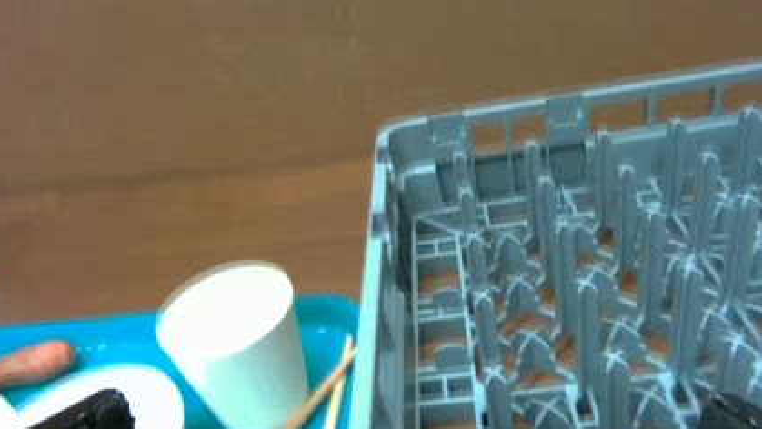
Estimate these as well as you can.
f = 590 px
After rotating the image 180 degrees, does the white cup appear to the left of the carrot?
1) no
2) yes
2)
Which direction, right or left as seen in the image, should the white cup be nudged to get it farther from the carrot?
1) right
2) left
1)
